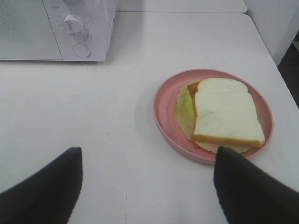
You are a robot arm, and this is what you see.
<question>How far do the fingertips need to slide left or right to match up with the round pink plate @ (160, 109) (m)? Format: JSON Use signs: + is right.</question>
<answer>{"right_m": 0.028}</answer>
<question>Compute the lateral displacement of the sandwich @ (224, 115) from the center of the fingertips. (in m) Format: JSON Positive means right.</question>
<answer>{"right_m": 0.129}</answer>
